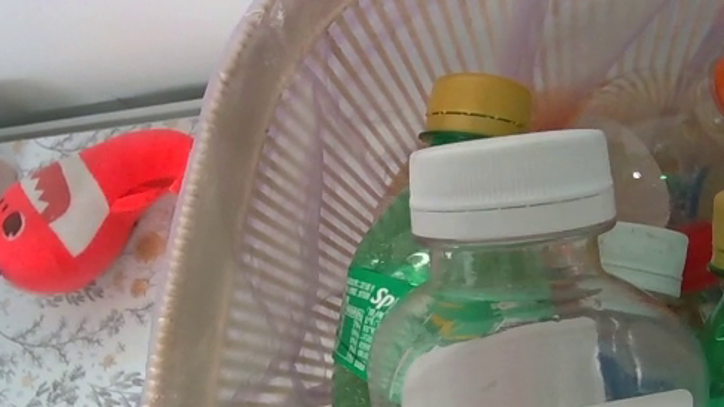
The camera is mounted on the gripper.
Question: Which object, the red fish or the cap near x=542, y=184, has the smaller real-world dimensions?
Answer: the cap

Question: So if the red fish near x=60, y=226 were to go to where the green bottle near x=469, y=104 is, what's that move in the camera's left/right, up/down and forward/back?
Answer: 0.270 m right, then 0.010 m up, then 0.314 m back

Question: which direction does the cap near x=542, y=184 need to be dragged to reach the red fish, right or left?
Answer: left

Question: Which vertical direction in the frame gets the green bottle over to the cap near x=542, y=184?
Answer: down

